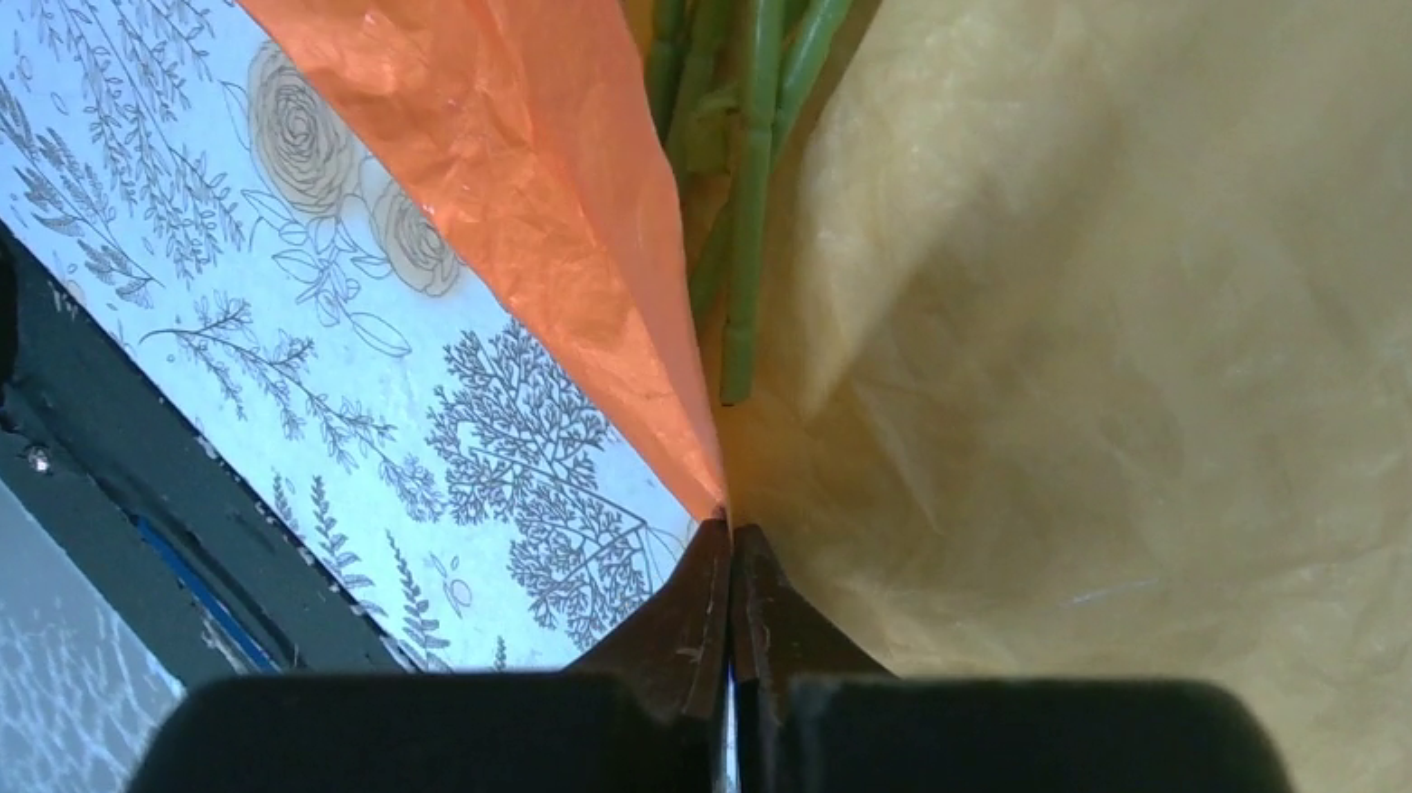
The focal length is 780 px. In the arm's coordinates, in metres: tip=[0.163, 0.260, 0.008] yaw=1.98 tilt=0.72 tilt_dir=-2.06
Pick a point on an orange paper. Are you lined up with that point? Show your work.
Orange paper: at (483, 89)
Where the gripper would land if lowered vertically: (743, 531)
Gap right in the picture ≈ -0.046 m
Gap up in the picture ≈ 0.081 m
Picture right, in the arm's axes = (cos(yaw), sin(yaw)) = (cos(1.98), sin(1.98)) = (-0.398, 0.917)
Picture up, in the arm's axes = (-sin(yaw), cos(yaw)) = (-0.917, -0.398)
Move = gap right · picture right + gap up · picture up = -0.046 · (-0.398, 0.917) + 0.081 · (-0.917, -0.398) = (-0.056, -0.074) m
Goal = tip + move = (0.163, 0.260) + (-0.056, -0.074) = (0.107, 0.186) m
Length of the move = √((-0.056)² + (-0.074)²) = 0.093 m
Lined up (within 0.02 m)? 0.093 ≥ 0.02, so no
